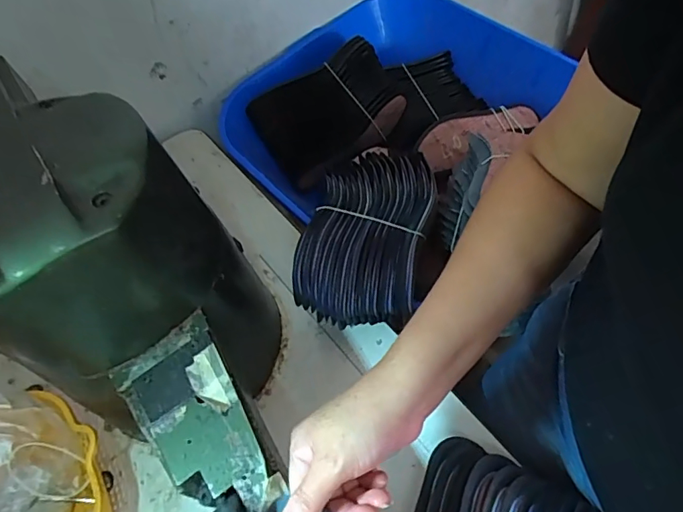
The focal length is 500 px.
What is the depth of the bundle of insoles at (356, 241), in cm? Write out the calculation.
Edge pixels: (373, 151), (373, 324)
Actual size ≈ 22.0 cm
Apparent size = 324 − 151 = 173 px
Depth = focal length × actual size ÷ apparent size = 500 × 22.0 ÷ 173 = 63.6 cm
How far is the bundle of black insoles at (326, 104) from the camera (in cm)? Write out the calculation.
Edge pixels: (268, 151), (388, 76)
Actual size ≈ 24.1 cm
Apparent size = √((388 − 268)² + (151 − 76)²) = 142 px
Depth = focal length × actual size ÷ apparent size = 500 × 24.1 ÷ 142 = 84.9 cm
